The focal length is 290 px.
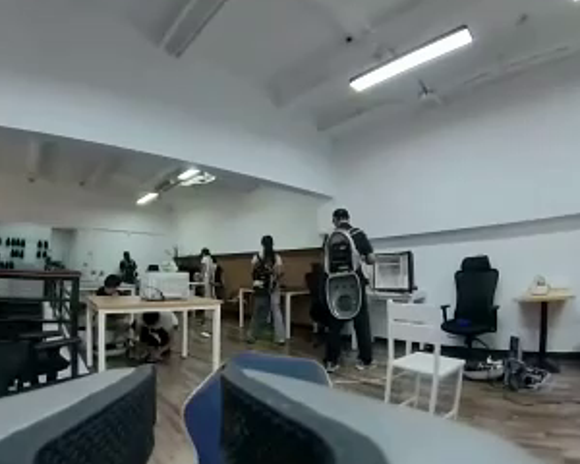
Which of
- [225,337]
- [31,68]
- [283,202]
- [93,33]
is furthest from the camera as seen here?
[283,202]

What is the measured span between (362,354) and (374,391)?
0.66 m

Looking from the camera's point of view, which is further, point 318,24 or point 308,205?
point 308,205

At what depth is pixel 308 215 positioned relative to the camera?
467.6 centimetres

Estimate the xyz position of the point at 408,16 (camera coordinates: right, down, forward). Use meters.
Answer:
(1.200, -1.898, 2.368)

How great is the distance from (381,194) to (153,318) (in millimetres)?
3133

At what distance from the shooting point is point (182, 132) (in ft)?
8.11

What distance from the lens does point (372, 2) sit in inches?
89.48

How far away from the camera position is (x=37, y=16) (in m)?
1.46

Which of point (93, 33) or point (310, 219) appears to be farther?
point (310, 219)

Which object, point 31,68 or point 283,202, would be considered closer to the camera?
point 31,68

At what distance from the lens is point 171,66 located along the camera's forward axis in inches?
95.44

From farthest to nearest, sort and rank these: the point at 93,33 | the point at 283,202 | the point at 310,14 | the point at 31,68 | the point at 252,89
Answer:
the point at 283,202 → the point at 252,89 → the point at 310,14 → the point at 93,33 → the point at 31,68

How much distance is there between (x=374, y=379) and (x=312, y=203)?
107.45 inches

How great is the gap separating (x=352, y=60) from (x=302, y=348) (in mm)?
3297

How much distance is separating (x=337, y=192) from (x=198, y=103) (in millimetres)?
2349

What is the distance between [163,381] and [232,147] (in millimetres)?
2324

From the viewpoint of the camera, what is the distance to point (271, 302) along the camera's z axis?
157.91 inches

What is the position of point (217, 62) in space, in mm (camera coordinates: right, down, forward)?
(-699, -1864, 2860)

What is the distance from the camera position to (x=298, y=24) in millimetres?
2468

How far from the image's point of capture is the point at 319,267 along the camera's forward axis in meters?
4.07

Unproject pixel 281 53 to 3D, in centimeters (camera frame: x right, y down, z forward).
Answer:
(-0.1, -187.7, 285.0)

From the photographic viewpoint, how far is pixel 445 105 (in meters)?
3.33
